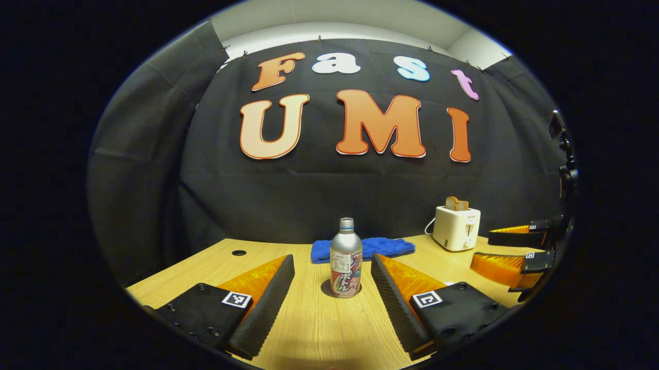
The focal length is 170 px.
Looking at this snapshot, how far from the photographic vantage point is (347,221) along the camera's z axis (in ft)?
0.960

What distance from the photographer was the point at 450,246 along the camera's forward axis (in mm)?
418

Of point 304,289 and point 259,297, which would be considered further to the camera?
point 304,289

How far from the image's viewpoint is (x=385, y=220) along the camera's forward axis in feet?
2.006

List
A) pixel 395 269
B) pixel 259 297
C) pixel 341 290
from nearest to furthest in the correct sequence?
pixel 259 297 < pixel 395 269 < pixel 341 290

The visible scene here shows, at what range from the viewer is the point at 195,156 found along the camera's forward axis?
55.3 cm

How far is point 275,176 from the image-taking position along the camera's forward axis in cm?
57.6

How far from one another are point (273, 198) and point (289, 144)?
23.3 cm

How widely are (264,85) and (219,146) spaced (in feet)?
1.208

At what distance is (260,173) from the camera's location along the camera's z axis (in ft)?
1.881

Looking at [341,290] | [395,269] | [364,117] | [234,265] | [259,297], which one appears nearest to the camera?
[259,297]

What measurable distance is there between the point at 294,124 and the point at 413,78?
2.104 ft

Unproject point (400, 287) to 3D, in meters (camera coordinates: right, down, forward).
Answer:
(0.050, 0.080, 0.088)

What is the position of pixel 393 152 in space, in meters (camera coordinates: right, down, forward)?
(0.241, -0.152, 0.581)

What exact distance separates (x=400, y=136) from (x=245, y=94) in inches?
27.51

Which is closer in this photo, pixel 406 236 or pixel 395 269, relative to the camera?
pixel 395 269

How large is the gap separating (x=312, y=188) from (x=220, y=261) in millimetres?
442

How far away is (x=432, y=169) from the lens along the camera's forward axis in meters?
0.602

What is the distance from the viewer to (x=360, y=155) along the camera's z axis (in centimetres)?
58.0

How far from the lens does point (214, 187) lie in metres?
0.568

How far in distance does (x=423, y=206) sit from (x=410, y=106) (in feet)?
1.606

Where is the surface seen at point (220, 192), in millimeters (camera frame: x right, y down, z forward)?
(-454, 25, 571)

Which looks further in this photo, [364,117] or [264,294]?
[364,117]
